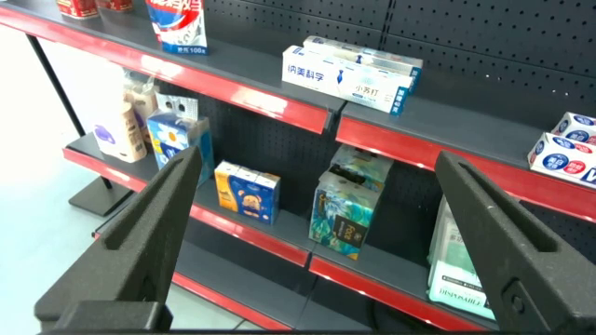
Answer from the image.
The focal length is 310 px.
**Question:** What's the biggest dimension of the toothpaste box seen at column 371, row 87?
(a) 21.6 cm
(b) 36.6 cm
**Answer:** a

